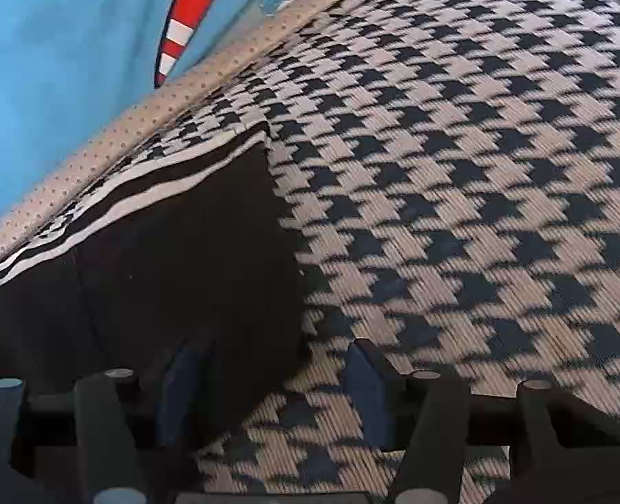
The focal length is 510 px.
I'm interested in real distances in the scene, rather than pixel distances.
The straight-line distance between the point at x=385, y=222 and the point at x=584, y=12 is 160 millimetres.
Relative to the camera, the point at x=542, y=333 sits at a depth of 153 millimetres.
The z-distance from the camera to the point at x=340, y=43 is 289 millimetres.
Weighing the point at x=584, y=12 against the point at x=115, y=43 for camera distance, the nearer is the point at x=584, y=12.
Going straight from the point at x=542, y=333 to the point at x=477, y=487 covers 53 millimetres.
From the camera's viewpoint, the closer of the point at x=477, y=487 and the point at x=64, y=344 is the point at x=477, y=487.
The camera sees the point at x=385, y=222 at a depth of 203 millimetres.
